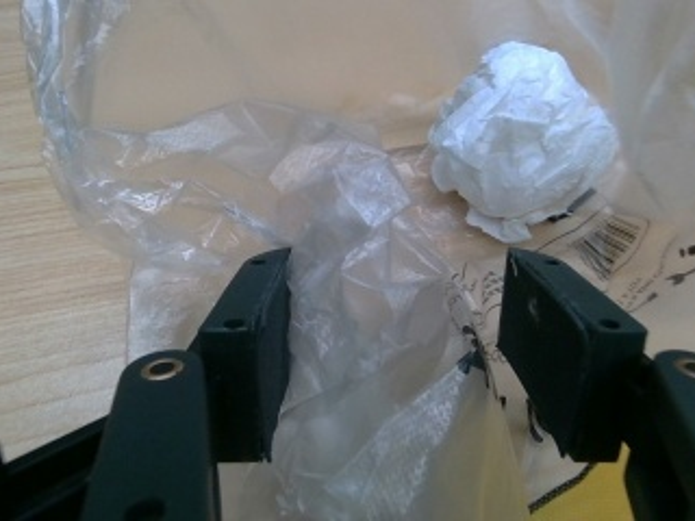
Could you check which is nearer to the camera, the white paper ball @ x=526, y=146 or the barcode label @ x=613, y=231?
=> The white paper ball.
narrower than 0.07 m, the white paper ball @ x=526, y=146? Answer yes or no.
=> Yes.
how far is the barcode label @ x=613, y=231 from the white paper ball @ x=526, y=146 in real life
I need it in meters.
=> Around 0.056 m.
